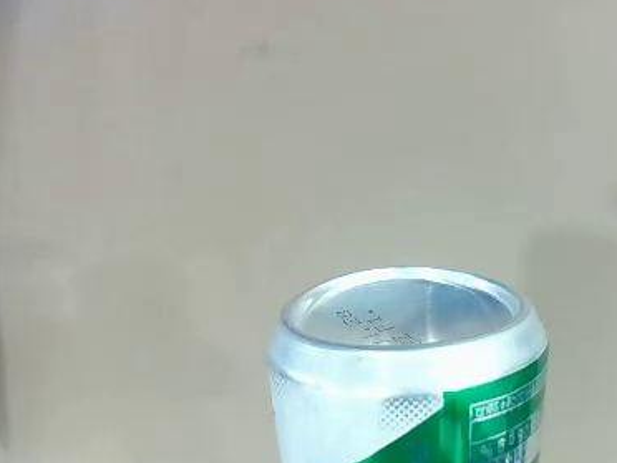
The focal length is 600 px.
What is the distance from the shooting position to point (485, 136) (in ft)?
1.019

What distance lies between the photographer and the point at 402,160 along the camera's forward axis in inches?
12.84

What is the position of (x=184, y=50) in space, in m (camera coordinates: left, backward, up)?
(0.082, -0.377, 0.117)

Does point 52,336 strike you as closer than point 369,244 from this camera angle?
No

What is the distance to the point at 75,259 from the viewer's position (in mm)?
407

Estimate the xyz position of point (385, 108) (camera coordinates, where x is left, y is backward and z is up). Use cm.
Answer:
(-4.1, -33.0, 6.9)

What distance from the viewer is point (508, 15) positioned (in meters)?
0.307

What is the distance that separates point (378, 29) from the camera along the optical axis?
0.332 metres

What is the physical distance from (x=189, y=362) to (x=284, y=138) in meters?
0.150

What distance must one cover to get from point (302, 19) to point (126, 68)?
12.8 cm

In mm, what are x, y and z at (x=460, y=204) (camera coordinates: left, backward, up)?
(-80, -315, 15)

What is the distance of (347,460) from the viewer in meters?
0.093

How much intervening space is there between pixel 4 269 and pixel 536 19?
408mm

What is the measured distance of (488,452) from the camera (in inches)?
3.52

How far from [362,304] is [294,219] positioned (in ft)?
0.784

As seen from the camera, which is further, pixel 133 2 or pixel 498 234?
pixel 133 2

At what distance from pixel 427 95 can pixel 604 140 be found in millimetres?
99

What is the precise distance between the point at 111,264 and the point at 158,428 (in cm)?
11.3

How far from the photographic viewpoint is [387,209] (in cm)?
32.9

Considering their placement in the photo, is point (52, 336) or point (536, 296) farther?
point (52, 336)

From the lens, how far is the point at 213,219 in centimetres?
36.6
